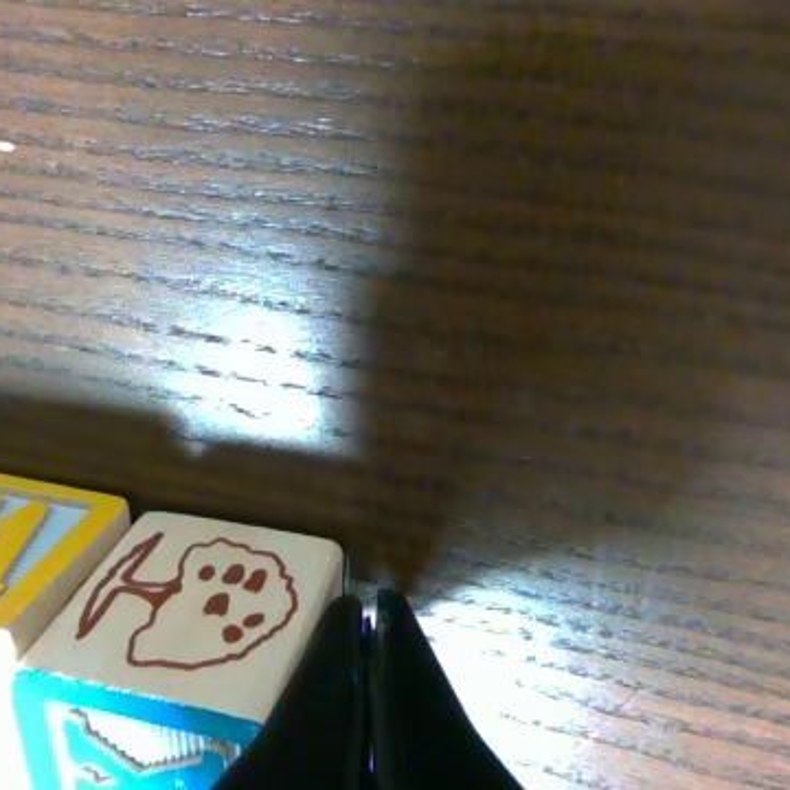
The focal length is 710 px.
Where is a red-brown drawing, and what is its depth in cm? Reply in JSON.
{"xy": [224, 604], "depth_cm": 8.7}
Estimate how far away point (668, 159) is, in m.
0.07
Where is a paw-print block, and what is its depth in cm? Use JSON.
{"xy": [163, 659], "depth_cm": 8.0}
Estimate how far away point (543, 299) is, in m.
0.08
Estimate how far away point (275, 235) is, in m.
0.08
